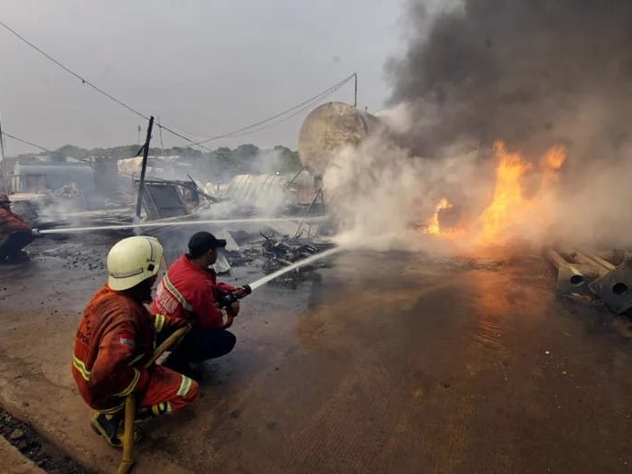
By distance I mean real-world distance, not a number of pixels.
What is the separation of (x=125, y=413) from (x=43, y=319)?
11.4 ft

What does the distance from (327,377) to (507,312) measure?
2979 mm

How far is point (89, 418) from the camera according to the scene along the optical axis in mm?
2901

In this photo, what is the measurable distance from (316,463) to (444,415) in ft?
3.67

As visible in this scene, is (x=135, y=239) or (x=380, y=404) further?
(x=380, y=404)

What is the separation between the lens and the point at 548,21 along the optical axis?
9828 mm

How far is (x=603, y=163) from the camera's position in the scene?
36.6 ft

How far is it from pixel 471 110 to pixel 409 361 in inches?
405

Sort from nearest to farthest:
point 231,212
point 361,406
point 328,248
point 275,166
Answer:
point 361,406, point 328,248, point 231,212, point 275,166

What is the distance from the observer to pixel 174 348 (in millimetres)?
3053

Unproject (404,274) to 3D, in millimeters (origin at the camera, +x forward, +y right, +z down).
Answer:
(6986, 1677, 717)

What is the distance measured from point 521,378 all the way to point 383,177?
28.4 feet

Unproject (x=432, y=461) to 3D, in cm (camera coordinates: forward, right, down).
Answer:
(246, 77, 150)

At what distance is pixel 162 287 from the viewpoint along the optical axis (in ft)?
10.6

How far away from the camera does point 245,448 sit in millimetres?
2600

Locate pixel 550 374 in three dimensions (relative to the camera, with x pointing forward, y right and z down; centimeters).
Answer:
(350, 222, 131)

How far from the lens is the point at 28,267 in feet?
25.0

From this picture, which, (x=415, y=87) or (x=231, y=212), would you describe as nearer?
(x=415, y=87)

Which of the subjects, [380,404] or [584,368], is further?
[584,368]

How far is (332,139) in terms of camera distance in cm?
1141

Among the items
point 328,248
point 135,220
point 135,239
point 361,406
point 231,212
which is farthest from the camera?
point 231,212

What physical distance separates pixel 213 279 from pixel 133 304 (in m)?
1.03

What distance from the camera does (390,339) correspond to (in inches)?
167
